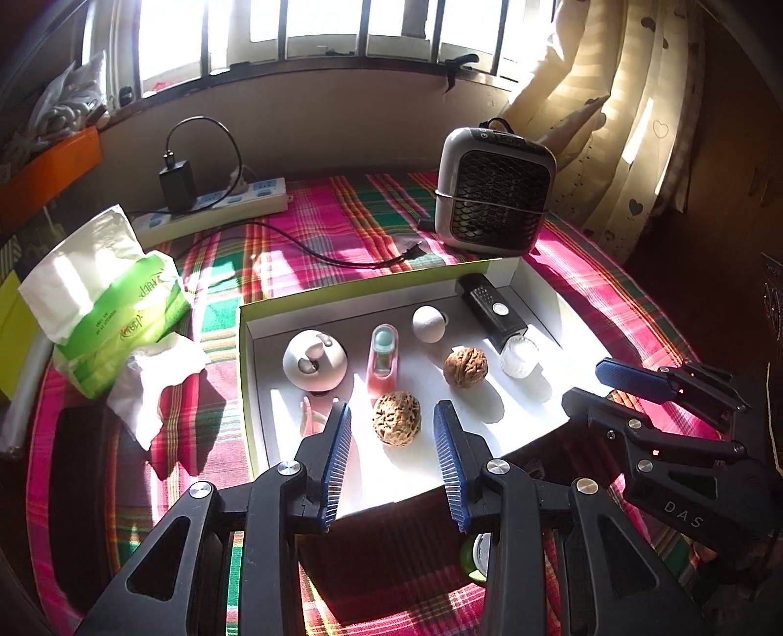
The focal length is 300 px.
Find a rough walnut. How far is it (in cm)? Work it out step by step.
Pixel: (397, 417)
Endpoints: (396, 391), (396, 447)
Span in the image = 447 - 391 = 56 px
Real span ≈ 3.1 cm
Distance = focal length * real span / span in the image = 300 * 3.1 / 56 = 16.6 cm
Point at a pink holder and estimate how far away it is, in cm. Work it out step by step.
Pixel: (384, 357)
Endpoints: (367, 363), (397, 365)
Span in the image = sqrt((397 - 367)^2 + (365 - 363)^2) = 30 px
Real span ≈ 1.8 cm
Distance = focal length * real span / span in the image = 300 * 1.8 / 30 = 18.0 cm
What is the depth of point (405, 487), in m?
0.152
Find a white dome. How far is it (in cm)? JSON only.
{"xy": [316, 359], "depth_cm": 18.2}
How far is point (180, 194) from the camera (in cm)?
30.1
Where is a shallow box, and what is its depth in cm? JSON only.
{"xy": [343, 293], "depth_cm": 21.3}
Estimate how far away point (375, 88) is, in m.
0.406
